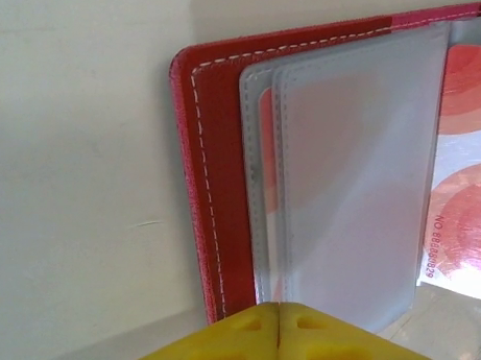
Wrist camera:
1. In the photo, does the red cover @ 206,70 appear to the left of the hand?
yes
